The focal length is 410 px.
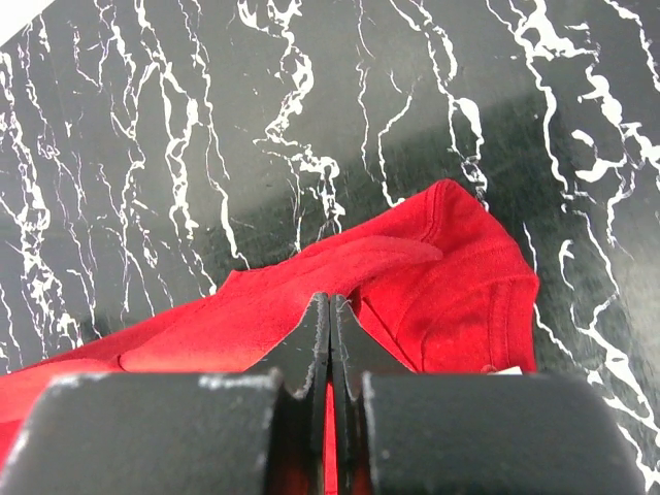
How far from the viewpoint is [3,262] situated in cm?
44.9

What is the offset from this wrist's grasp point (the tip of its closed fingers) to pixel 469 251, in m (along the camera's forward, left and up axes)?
(0.096, -0.084, 0.020)

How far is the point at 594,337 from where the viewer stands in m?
0.229

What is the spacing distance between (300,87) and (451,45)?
4.29 inches

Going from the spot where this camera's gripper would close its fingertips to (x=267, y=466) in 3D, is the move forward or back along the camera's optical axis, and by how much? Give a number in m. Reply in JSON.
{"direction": "back", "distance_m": 0.114}

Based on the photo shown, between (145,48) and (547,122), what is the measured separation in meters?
0.336

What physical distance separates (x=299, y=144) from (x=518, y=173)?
0.152 m

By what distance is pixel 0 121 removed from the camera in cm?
44.6

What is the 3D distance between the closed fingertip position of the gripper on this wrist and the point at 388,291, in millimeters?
126

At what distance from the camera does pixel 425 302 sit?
0.261 meters

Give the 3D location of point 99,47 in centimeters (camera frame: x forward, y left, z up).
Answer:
(38.2, 22.5, 19.5)

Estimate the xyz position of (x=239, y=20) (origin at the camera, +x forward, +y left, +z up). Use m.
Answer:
(0.320, 0.075, 0.185)

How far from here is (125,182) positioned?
1.221 ft

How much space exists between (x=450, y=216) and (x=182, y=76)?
25.7cm

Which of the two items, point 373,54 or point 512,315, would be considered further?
point 373,54

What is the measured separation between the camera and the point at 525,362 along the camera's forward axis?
0.783ft

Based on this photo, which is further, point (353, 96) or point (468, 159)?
point (353, 96)

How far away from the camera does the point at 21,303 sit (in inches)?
17.25

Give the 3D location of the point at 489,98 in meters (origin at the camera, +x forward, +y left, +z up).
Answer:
(0.248, -0.096, 0.095)

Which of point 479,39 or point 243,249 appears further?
point 243,249

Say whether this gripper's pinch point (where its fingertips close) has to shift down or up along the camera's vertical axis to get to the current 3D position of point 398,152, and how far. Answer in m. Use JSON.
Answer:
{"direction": "up", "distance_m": 0.086}

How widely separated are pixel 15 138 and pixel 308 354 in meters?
0.508

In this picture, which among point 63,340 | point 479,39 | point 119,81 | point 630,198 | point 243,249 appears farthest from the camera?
point 63,340

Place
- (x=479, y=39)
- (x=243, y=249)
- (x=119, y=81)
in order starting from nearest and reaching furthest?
(x=479, y=39) → (x=243, y=249) → (x=119, y=81)

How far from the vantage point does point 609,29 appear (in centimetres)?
22.3

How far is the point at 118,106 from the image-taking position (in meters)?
0.374

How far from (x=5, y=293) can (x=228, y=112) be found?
0.348 m
